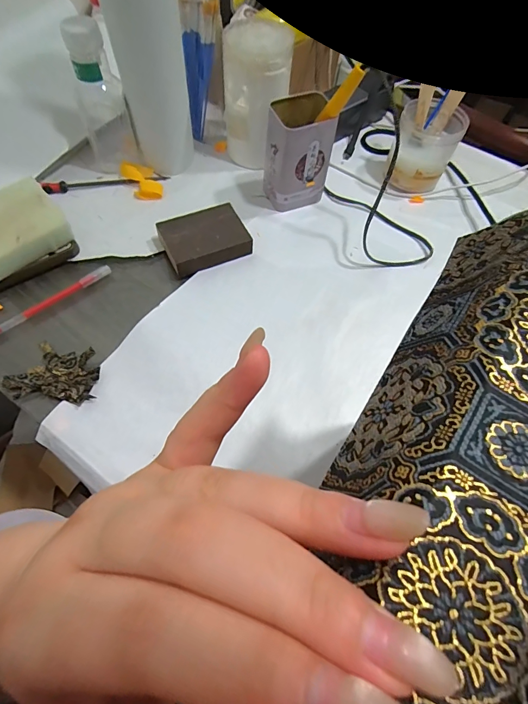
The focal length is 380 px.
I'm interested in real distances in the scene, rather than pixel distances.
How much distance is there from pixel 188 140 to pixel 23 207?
0.227 m

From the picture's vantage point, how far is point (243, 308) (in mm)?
432

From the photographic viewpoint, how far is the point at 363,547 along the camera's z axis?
88 mm

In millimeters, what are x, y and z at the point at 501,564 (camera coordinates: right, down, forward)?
(58, 52, 92)

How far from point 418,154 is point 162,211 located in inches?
13.74

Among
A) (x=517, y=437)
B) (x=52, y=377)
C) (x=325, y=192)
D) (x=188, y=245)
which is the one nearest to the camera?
(x=517, y=437)

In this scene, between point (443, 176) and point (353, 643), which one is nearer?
point (353, 643)

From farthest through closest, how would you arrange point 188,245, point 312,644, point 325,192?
point 325,192 → point 188,245 → point 312,644

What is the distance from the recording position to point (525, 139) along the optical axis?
58.1cm

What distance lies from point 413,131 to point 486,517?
0.551m

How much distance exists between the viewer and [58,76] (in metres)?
0.569

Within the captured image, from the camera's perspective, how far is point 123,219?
0.485 m

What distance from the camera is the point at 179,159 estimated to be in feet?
1.696

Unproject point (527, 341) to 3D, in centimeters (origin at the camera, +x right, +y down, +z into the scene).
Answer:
(8.6, -0.3, 12.2)

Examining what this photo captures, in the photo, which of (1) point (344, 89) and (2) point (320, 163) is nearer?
(1) point (344, 89)

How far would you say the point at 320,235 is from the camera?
0.494 meters

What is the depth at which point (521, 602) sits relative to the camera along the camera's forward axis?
0.088 m

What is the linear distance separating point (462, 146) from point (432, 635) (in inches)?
26.04

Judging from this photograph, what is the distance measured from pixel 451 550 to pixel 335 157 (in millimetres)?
585

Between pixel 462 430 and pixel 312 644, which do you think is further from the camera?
pixel 462 430

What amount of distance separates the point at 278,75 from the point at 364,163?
18.0 cm

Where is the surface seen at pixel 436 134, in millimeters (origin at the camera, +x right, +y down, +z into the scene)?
(228, -288, 496)

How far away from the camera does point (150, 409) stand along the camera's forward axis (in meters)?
0.368
